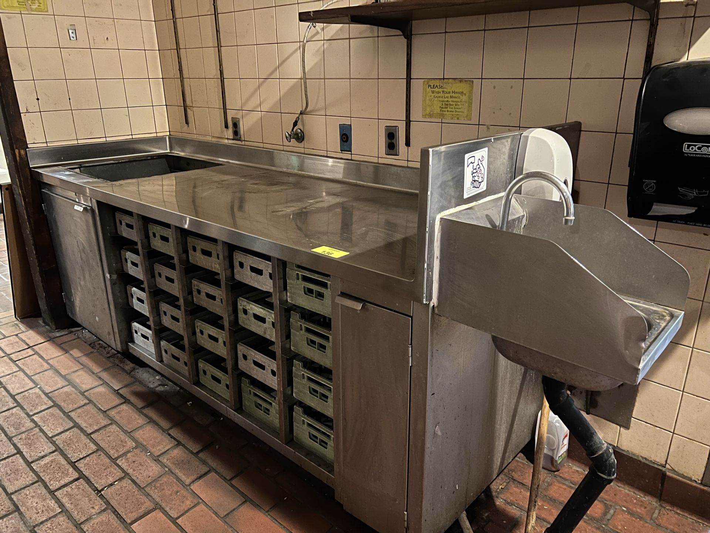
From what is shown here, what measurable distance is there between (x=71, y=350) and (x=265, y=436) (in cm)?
153

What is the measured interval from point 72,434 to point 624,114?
2.45m

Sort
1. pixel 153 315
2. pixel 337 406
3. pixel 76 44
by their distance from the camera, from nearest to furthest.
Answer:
pixel 337 406 < pixel 153 315 < pixel 76 44

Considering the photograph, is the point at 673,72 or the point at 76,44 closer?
the point at 673,72

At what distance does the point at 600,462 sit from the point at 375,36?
179 centimetres

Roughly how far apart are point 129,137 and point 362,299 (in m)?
2.55

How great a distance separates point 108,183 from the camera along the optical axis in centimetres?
256

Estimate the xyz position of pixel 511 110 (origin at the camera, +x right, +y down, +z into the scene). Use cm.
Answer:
(57, -56, 191)

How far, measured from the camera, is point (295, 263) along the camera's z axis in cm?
165

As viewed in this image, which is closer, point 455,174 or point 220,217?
point 455,174

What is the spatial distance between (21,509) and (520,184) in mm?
1990

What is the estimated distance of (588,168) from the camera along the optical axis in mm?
1778

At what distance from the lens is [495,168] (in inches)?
55.7

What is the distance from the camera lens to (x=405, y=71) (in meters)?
2.18

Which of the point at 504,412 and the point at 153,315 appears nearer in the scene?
the point at 504,412

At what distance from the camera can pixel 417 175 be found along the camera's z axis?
2.23 meters

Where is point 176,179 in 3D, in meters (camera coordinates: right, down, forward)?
(-0.91, -0.44, 2.69)

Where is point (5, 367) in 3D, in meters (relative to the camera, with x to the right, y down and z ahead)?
(-1.83, 0.53, 2.77)

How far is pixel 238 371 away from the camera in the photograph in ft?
7.14

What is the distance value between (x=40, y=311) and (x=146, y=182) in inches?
56.3

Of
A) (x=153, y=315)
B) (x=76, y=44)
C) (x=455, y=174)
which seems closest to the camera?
(x=455, y=174)

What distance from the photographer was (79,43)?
3.06 meters

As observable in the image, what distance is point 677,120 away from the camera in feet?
4.62
